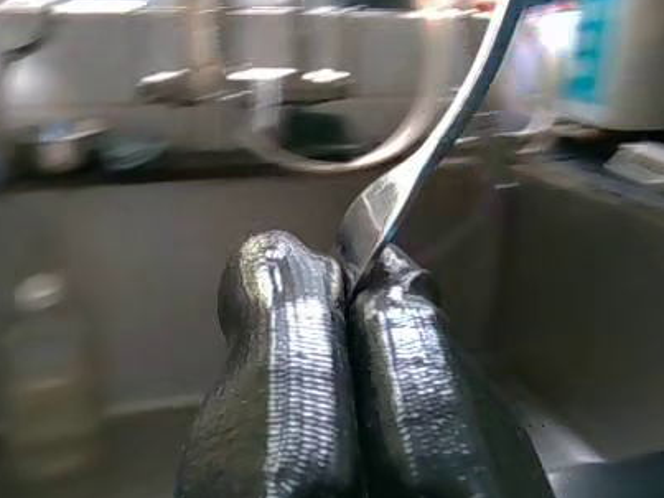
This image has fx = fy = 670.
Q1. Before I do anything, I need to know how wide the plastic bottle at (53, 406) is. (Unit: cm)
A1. 6.3 cm.

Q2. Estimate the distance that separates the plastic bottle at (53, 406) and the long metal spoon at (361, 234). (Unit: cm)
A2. 47.8 cm.

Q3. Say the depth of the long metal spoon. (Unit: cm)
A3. 9.7 cm.

